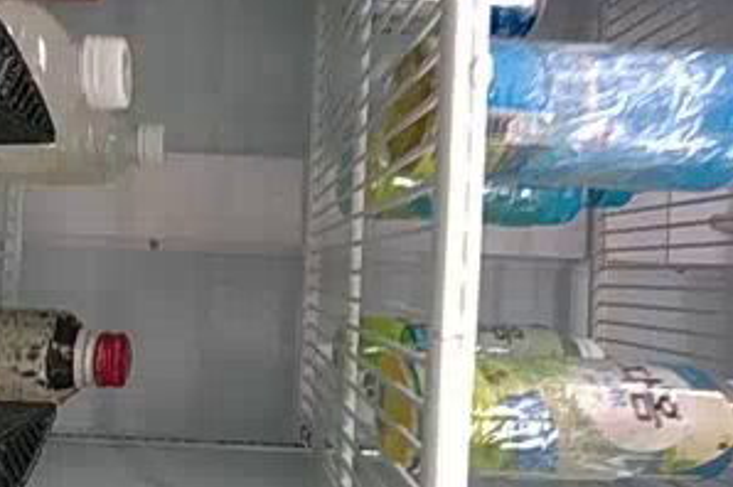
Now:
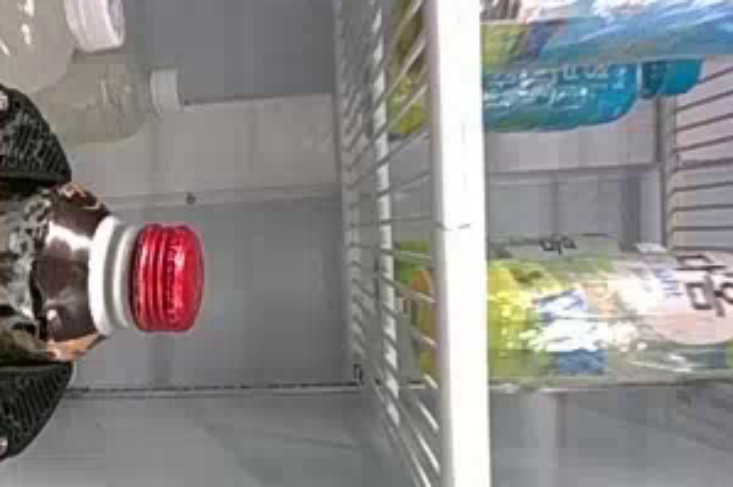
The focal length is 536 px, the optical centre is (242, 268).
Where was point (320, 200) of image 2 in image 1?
[280, 257]
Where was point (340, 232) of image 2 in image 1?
[298, 292]
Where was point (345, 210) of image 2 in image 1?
[307, 272]
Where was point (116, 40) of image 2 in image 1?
[124, 101]
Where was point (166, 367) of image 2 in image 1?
[108, 412]
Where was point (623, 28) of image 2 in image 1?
[589, 160]
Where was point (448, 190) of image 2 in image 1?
[447, 302]
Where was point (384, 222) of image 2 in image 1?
[354, 299]
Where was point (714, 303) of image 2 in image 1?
[653, 415]
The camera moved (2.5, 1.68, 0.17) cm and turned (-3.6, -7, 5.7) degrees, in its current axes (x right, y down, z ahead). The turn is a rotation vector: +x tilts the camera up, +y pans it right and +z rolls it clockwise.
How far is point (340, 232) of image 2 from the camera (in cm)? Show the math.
In image 1: (298, 292)
Lens distortion: small
Corrected for the turn = (298, 292) rotated by (3.6, 7, -5.7) degrees = (366, 249)
Disparity in x = 366 - 340 = 26 px
Pixels from centre = 366 - 242 = 124 px
Depth = (focal length * move right - pixels from centre * move ahead) / disparity = (536 * 2.5 - 124 * 0.17) / 26 = (1340 - 21.08) / 26 = 1318.92 / 26 = 50.7 cm
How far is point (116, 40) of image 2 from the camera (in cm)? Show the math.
In image 1: (124, 101)
Lens distortion: small
Corrected for the turn = (124, 101) rotated by (3.6, 7, -5.7) degrees = (172, 77)
Disparity in x = 172 - 116 = 56 px
Pixels from centre = 172 - 242 = -70 px
Depth = (focal length * move right - pixels from centre * move ahead) / disparity = (536 * 2.5 - (-70) * 0.17) / 56 = (1340 - (-11.9)) / 56 = 1351.9 / 56 = 24.1 cm
